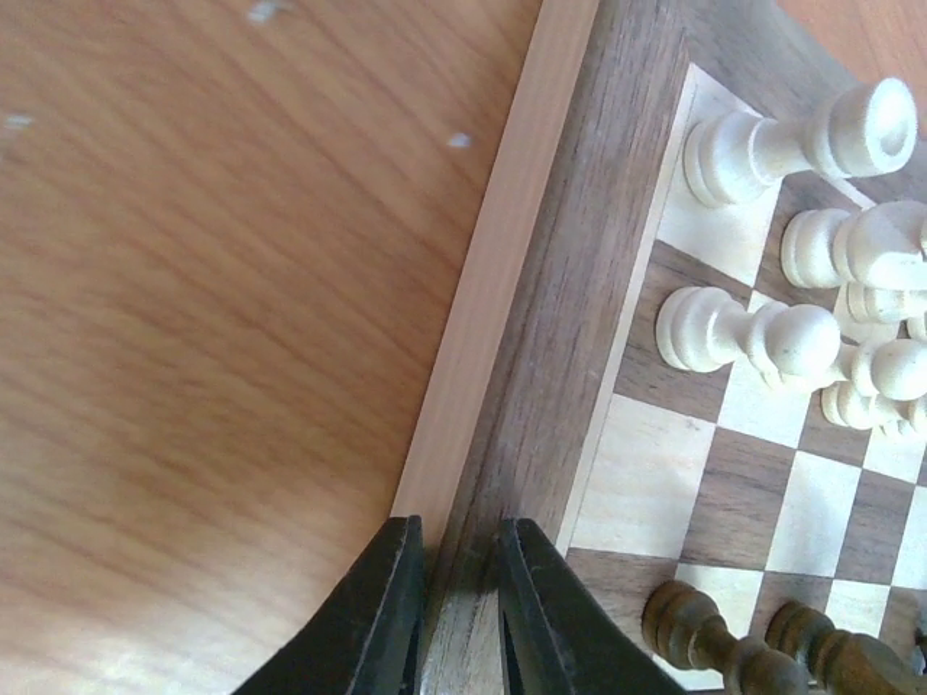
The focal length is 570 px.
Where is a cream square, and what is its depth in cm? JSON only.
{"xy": [645, 478], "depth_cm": 12.3}
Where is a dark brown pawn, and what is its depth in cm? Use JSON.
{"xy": [687, 630], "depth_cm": 12.7}
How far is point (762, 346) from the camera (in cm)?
10.9
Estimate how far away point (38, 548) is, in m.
0.085
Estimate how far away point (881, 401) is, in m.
0.150
